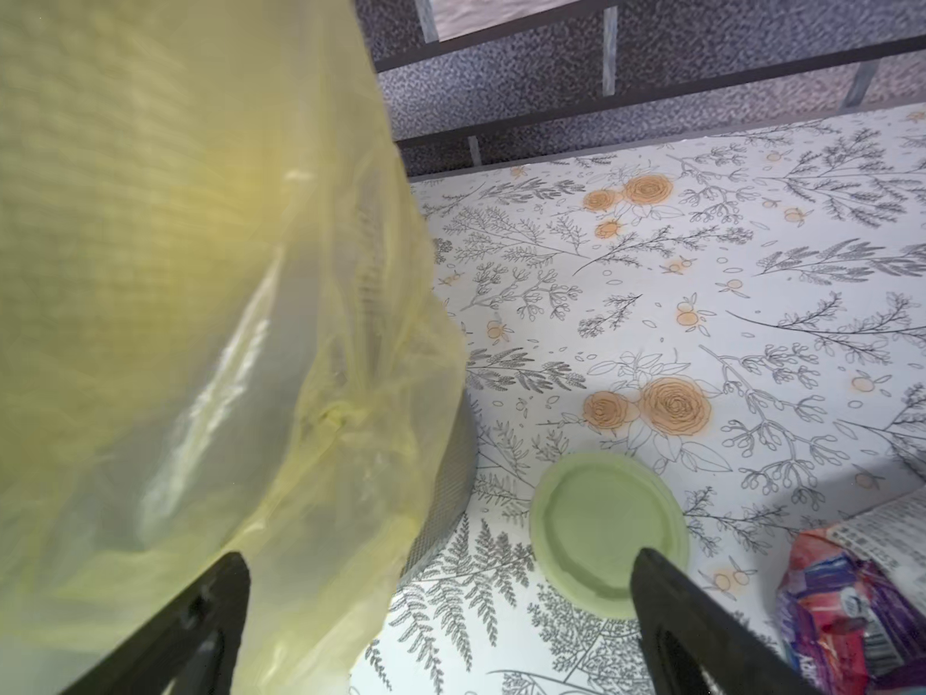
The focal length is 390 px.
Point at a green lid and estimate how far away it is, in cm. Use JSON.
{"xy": [604, 512], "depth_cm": 22.0}
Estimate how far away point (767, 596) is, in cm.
18.9
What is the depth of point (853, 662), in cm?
15.7
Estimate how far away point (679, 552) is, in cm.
20.0
